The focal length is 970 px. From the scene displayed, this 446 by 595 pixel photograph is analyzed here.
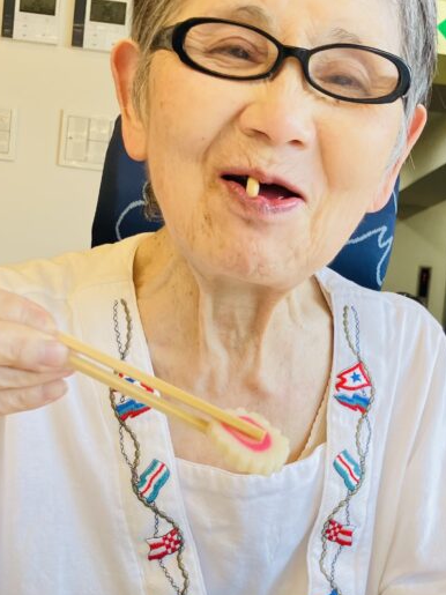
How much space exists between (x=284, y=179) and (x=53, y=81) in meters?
2.01

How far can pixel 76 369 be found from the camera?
68 cm

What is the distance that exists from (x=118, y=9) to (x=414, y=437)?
1.99 m

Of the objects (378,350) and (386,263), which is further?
(386,263)

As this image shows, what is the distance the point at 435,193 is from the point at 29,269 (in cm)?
851

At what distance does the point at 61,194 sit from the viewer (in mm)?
2854

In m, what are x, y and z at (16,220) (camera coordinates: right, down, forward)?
(-0.59, -0.22, 2.84)

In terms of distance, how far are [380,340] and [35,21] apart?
191 cm

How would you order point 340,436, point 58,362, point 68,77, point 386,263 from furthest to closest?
point 68,77, point 386,263, point 340,436, point 58,362

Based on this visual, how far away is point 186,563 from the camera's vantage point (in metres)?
1.09

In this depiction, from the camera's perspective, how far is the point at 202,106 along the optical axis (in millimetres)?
998

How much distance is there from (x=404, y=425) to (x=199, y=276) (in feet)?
1.15

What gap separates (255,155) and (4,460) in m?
0.45

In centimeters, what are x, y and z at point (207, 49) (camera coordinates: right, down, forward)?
(-2, -25, 102)

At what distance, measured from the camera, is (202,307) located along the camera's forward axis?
113cm

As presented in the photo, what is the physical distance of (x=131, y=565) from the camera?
3.60ft

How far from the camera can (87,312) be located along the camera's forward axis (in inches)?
45.5

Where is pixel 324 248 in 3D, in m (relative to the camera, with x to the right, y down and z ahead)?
(0.11, -0.05, 1.03)

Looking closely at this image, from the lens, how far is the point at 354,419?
119 centimetres

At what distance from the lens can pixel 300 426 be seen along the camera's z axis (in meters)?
1.19

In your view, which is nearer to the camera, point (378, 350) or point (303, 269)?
point (303, 269)

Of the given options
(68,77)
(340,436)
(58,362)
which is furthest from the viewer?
(68,77)
